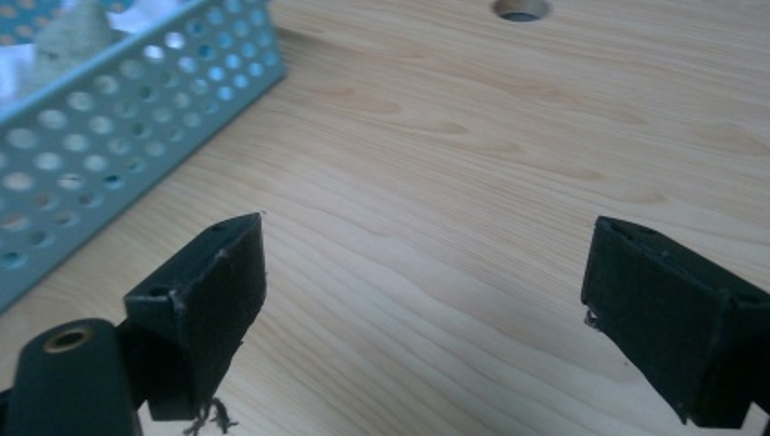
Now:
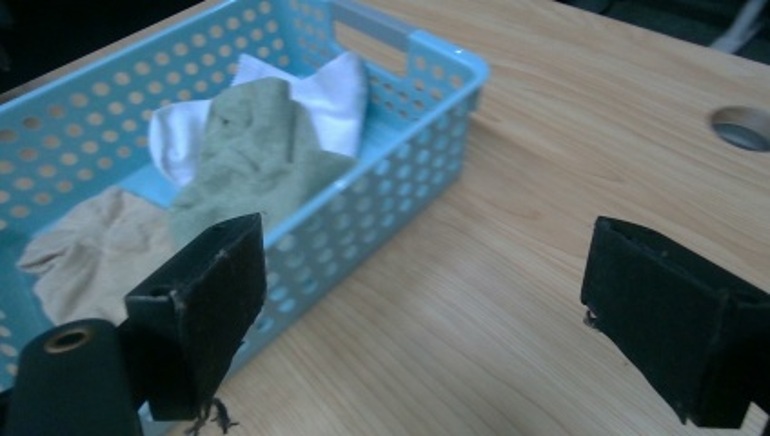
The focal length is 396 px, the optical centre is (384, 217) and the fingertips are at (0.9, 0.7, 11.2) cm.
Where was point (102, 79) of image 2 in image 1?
out of view
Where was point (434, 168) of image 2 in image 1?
[246, 56]
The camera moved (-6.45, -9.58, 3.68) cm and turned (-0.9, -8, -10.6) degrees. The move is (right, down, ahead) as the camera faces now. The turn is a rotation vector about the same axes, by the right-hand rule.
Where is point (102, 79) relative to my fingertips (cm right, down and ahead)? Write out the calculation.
In image 1: out of view, so can't triangulate
Estimated depth ≈ 26.3 cm
Right of the camera ≈ -18.9 cm
Down from the camera ≈ -9.3 cm
From the fingertips = (right, down, depth) - fingertips = (-18.9, -9.3, 26.3) - (0.9, 0.7, 11.2) = (-19.8, -10.0, 15.1) cm
If I closed now, would that point be between the fingertips? no
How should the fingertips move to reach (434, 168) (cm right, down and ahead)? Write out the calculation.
In image 1: (246, 56)
Lens distortion: small
With the camera's turn undone = (246, 56) rotated by (0.9, 8, 10.6) degrees = (336, 37)
Disparity in y = 37 - 168 = -131 px
Pixels from centre = 37 - 217 = -180 px
Depth = (focal length · move down - pixels from centre · move ahead) / disparity = (396 · (-9.58) - (-180) · 3.68) / (-131) = (-3793.68 - (-662.4)) / (-131) = -3131.28 / (-131) = 23.9 cm
Right of the camera = (x - centre x) · depth / focal length = (434 - 384) · 23.9 / 396 = 3.0 cm
Down from the camera = (y - centre y) · depth / focal length = (168 - 217) · 23.9 / 396 = -3.0 cm
From the fingertips = (right, down, depth) - fingertips = (3.0, -3.0, 23.9) - (0.9, 0.7, 11.2) = (2.1, -3.7, 12.7) cm
If I closed now, would that point be between the fingertips? no
